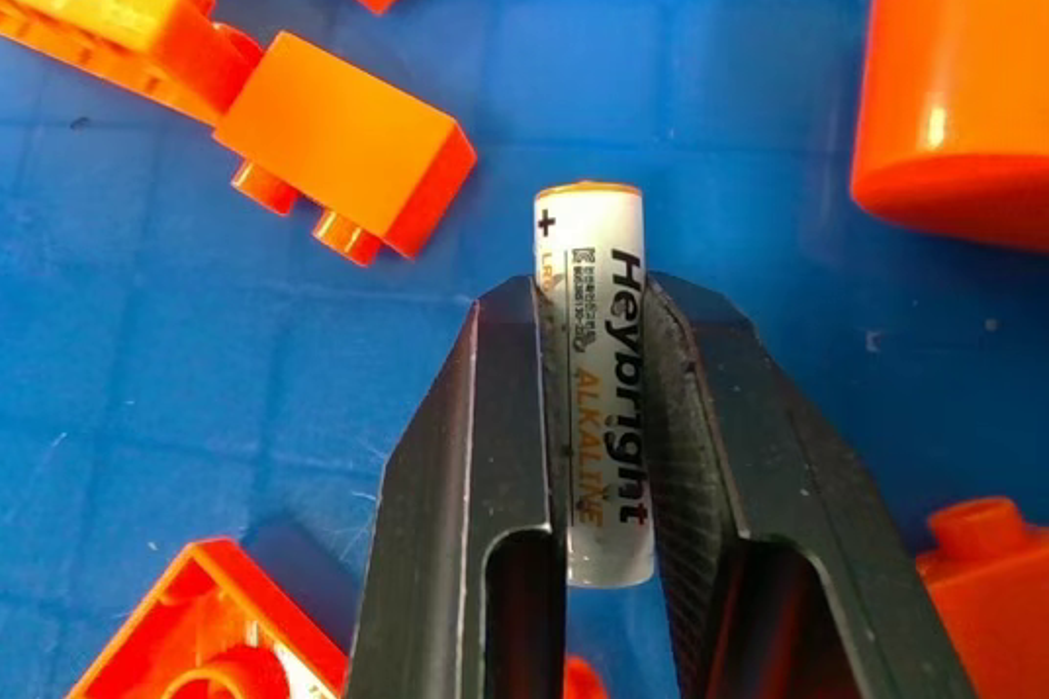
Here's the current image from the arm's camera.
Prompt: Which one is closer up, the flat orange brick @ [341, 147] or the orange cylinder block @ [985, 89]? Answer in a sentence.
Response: Out of the flat orange brick @ [341, 147] and the orange cylinder block @ [985, 89], closest to the camera is the orange cylinder block.

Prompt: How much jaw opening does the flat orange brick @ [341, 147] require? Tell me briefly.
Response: The flat orange brick @ [341, 147] measures 21 mm across.

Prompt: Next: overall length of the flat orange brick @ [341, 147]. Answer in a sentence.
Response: The actual length of the flat orange brick @ [341, 147] is close to 37 mm.

